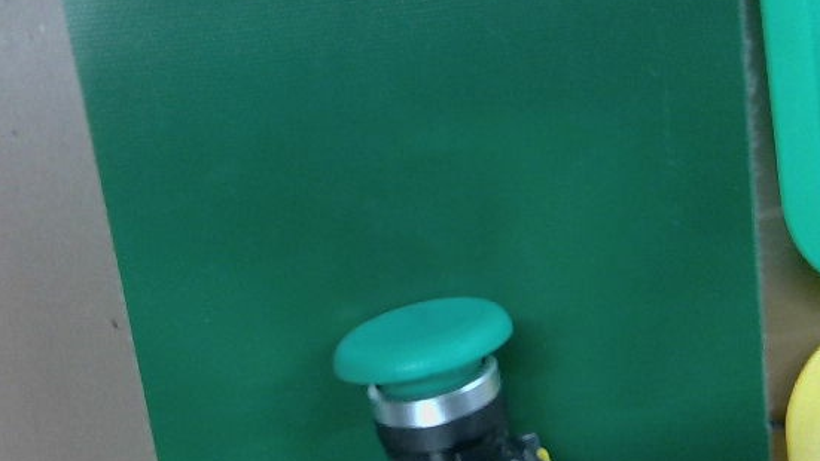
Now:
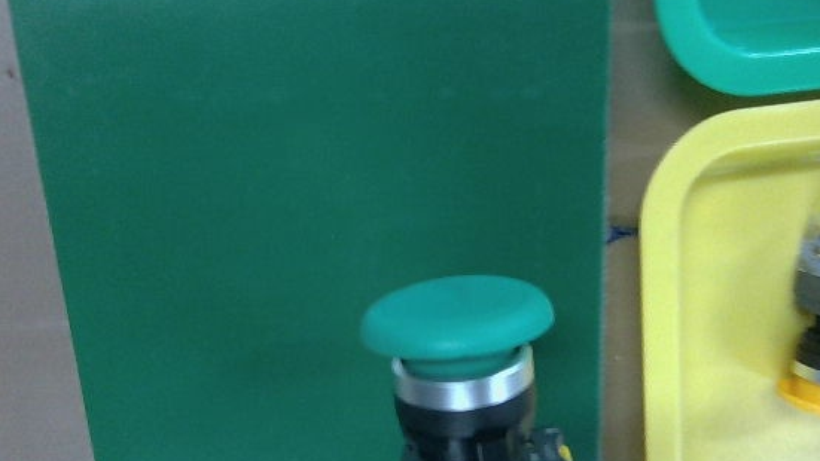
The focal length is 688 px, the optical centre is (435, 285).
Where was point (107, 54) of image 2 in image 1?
[231, 364]
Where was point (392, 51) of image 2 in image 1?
[528, 329]
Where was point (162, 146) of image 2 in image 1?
[290, 449]
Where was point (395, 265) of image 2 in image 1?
out of view
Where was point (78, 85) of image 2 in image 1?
[202, 398]
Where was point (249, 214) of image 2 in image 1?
out of view
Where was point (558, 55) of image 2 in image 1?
[709, 314]
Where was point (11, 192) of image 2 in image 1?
[117, 440]
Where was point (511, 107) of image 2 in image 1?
[659, 373]
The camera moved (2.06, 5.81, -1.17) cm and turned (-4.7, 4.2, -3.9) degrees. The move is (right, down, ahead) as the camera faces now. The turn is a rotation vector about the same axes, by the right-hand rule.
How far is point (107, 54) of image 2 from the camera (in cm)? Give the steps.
In image 1: (231, 364)
Lens distortion: small
Corrected for the turn = (231, 364) rotated by (4.7, -4.2, 3.9) degrees = (173, 292)
Disparity in y = 292 - 54 = 238 px
Pixels from centre = 292 - 285 = 7 px
Depth = (focal length * move down - pixels from centre * move ahead) / disparity = (688 * 5.81 - 7 * (-1.17)) / 238 = (3997.28 - (-8.19)) / 238 = 4005.47 / 238 = 16.8 cm
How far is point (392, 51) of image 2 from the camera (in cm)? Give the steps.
In image 1: (528, 329)
Lens distortion: small
Corrected for the turn = (528, 329) rotated by (4.7, -4.2, 3.9) degrees = (476, 277)
Disparity in y = 277 - 51 = 226 px
Pixels from centre = 277 - 285 = -8 px
Depth = (focal length * move down - pixels from centre * move ahead) / disparity = (688 * 5.81 - (-8) * (-1.17)) / 226 = (3997.28 - 9.36) / 226 = 3987.92 / 226 = 17.6 cm
